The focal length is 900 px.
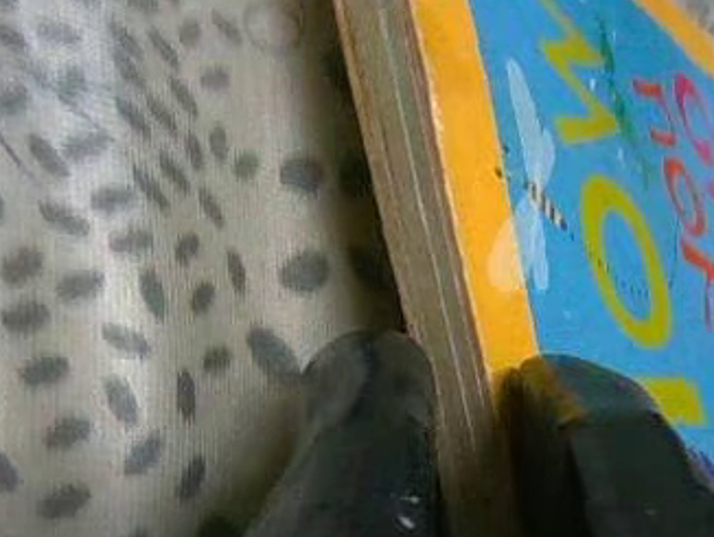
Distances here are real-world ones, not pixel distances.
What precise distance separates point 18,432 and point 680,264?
0.119 meters

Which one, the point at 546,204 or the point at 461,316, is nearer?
the point at 461,316

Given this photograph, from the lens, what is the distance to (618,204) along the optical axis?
0.149 metres

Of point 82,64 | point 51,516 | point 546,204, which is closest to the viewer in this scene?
point 51,516

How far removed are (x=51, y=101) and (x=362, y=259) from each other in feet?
0.136

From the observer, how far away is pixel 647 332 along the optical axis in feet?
0.454

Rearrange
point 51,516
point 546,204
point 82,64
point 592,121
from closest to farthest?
point 51,516, point 82,64, point 546,204, point 592,121

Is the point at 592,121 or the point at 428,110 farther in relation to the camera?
the point at 592,121

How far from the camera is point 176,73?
0.368 feet

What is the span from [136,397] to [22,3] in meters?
0.047

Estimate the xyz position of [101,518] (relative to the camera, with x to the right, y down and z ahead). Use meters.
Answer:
(-0.025, 0.025, 0.088)

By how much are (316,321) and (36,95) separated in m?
0.040

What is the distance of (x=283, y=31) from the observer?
12.2 centimetres

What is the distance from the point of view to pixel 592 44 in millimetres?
165

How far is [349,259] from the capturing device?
11.5 centimetres

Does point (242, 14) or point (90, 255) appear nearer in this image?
point (90, 255)

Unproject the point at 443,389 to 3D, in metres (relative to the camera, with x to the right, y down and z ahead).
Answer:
(0.010, 0.014, 0.101)

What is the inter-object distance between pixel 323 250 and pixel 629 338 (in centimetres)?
5.1

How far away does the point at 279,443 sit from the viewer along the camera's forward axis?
0.102 metres

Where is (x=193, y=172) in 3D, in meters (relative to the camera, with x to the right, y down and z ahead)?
(-0.020, -0.012, 0.109)

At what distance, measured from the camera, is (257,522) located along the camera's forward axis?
0.075 metres

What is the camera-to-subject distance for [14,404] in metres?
0.088
